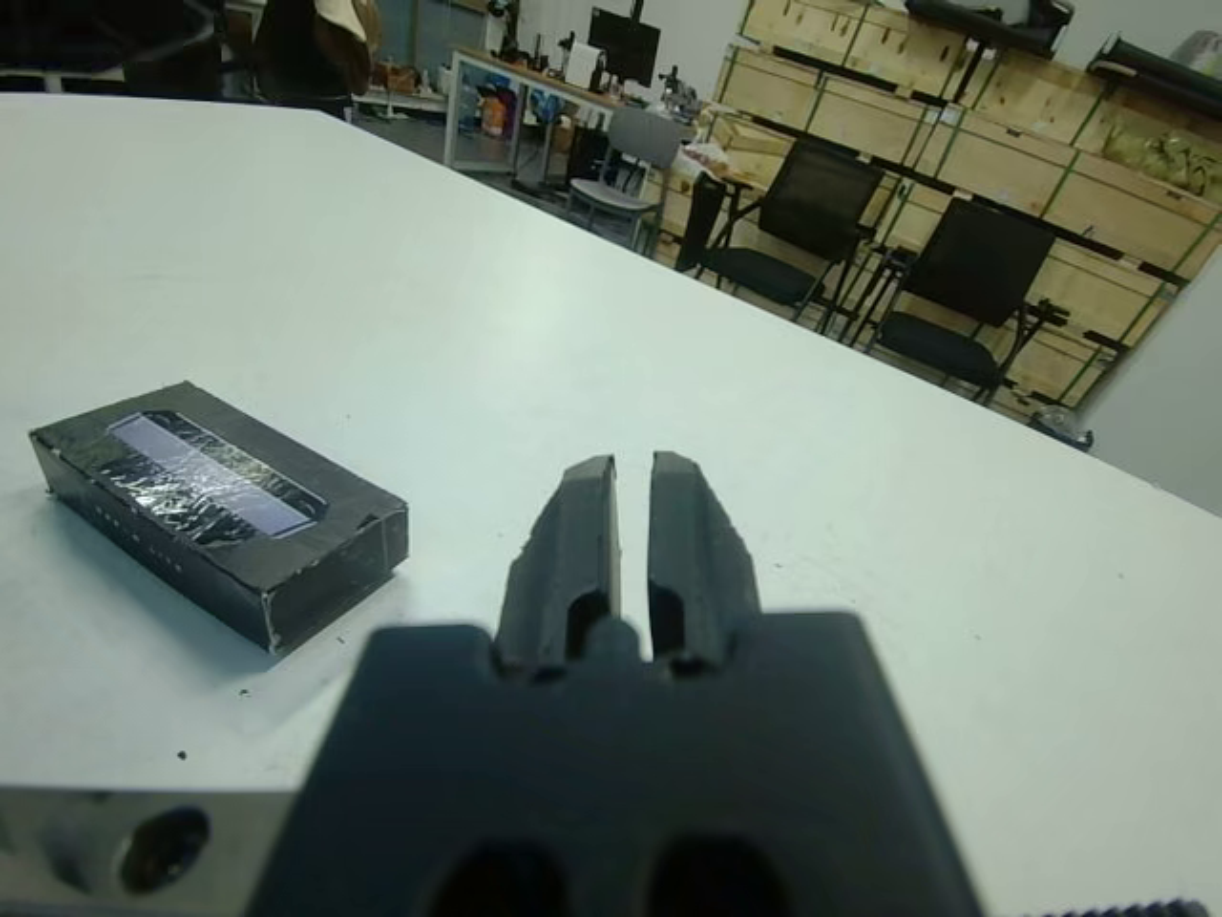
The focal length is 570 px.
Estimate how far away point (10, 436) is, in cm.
20.3
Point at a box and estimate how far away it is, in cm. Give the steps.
Position in the image: (256, 526)
Edges: (73, 418), (368, 595)
Size in the image = √((368 − 73)² + (595 − 418)²) = 344 px
Physical size ≈ 11.5 cm
Distance from the camera = focal length × physical size / size in the image = 570 × 11.5 / 344 = 19.1 cm
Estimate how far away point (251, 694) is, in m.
0.158
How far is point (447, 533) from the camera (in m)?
0.229
